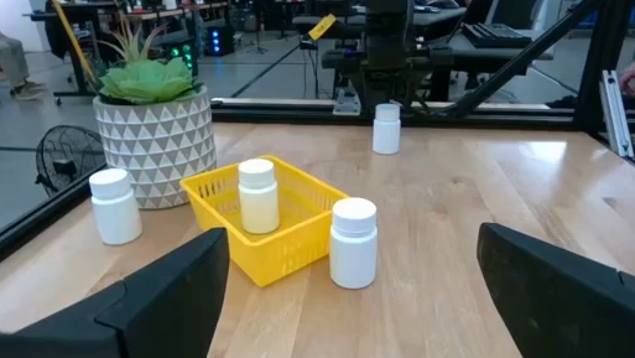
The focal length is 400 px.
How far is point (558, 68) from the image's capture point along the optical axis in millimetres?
3100

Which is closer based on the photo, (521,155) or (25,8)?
(521,155)

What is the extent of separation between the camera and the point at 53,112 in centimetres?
353.6

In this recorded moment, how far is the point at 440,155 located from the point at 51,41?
15.595 ft

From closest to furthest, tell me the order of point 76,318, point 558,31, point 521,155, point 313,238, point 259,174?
point 76,318
point 313,238
point 259,174
point 521,155
point 558,31

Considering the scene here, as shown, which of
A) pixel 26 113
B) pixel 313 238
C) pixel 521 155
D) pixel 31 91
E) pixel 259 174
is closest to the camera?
pixel 313 238

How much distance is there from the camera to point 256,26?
4.274 m

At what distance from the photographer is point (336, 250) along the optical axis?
1.090 feet

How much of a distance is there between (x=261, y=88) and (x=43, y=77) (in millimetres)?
2649

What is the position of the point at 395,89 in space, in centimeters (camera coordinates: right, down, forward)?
(11.4, -13.1, 58.6)

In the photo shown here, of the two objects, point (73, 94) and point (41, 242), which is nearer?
point (41, 242)

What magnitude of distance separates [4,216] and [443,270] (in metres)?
2.425

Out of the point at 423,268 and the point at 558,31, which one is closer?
the point at 423,268

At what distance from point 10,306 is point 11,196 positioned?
2.417m

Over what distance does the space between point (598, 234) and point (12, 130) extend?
3.860 meters

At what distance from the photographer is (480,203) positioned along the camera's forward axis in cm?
47.8

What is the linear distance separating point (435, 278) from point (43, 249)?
1.253 feet

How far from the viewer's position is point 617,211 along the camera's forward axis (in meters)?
0.453

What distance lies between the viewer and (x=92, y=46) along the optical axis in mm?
3650

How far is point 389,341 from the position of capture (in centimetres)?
29.4

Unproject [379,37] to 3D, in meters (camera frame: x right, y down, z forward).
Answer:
(0.077, -0.177, 0.498)

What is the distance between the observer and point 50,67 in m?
4.370

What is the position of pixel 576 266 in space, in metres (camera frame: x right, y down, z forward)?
(0.049, 0.017, 0.076)
